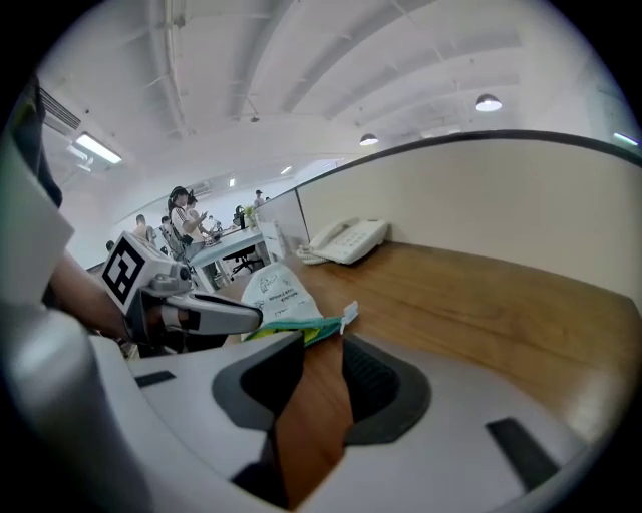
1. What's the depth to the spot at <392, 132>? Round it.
I'd say 175 in.
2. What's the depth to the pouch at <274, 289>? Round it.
I'd say 10 in.
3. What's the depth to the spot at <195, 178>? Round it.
I'd say 106 in.
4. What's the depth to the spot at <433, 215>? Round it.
I'd say 13 in.
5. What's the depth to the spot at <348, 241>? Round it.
I'd say 16 in.
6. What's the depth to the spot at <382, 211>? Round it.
I'd say 17 in.
